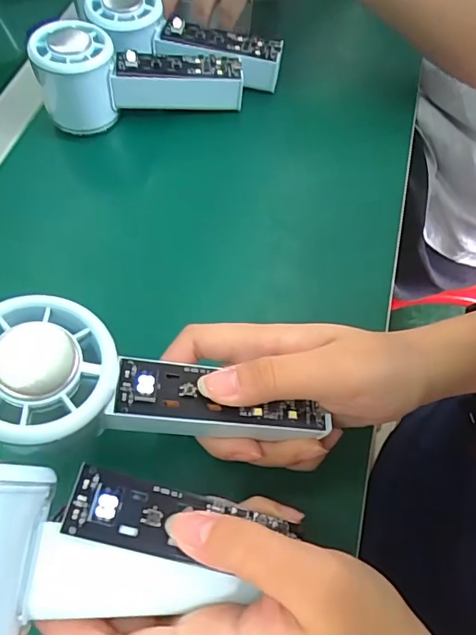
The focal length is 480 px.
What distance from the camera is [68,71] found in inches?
12.98

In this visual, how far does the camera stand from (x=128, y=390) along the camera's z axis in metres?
0.201

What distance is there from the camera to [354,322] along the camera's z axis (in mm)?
607

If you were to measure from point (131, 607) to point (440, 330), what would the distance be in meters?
0.186

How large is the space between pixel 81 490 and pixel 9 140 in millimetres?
336

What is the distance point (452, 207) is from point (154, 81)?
0.317 m

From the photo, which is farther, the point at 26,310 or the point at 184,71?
the point at 184,71

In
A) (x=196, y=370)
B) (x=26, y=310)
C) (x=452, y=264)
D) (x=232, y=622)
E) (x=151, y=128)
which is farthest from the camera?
(x=452, y=264)

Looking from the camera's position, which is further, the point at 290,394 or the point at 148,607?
the point at 290,394

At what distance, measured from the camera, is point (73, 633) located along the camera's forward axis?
0.547 ft

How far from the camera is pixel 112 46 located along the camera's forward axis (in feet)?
1.137

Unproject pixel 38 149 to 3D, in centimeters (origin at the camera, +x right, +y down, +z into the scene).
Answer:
(-16.8, -14.1, 40.7)

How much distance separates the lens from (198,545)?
0.547 ft

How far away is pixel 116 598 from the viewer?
16.8cm

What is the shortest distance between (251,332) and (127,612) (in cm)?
12.3

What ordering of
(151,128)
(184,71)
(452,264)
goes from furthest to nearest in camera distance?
(452,264)
(151,128)
(184,71)

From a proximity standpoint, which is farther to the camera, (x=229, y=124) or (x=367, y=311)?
(x=367, y=311)

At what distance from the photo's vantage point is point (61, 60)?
0.332 m

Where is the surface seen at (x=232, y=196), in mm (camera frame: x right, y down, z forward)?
(-5, -118, 472)

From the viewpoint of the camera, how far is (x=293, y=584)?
16.1cm

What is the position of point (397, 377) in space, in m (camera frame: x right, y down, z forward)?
(0.068, 0.026, 0.207)

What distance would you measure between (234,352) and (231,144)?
0.252 m

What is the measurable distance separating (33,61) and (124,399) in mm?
265
